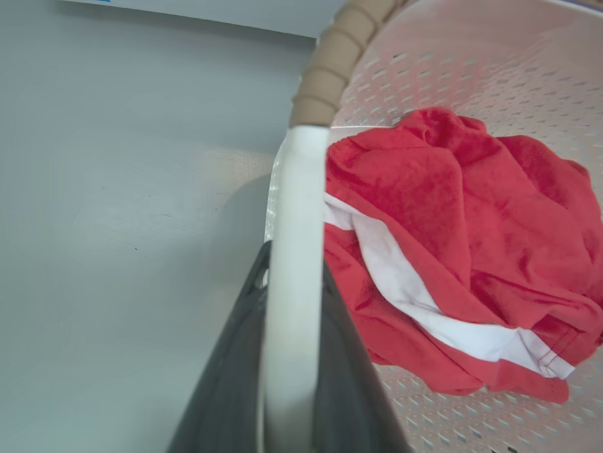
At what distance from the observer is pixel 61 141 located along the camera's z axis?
6.83 inches

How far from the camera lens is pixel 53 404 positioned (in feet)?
0.62

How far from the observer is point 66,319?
0.18 m

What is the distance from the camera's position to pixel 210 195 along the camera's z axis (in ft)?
0.66

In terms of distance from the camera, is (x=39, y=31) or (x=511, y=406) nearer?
(x=39, y=31)

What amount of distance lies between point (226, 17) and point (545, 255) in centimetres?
23.2

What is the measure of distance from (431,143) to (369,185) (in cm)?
5.0

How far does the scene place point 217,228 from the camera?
0.668ft

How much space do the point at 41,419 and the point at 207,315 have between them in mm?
127

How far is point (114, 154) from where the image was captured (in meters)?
0.18

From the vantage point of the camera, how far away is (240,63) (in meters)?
0.19

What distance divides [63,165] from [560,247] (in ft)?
0.94

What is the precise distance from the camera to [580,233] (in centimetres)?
16.6

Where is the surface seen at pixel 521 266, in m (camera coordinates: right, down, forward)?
(0.114, 0.021, 0.163)

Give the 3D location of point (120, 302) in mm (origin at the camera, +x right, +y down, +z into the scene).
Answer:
(-117, 49, 193)

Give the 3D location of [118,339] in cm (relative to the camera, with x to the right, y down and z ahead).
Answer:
(-12.1, 7.5, 19.6)

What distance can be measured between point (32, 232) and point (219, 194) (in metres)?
0.12

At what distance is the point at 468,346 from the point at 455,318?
1.8cm

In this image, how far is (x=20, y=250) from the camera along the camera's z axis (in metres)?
0.17
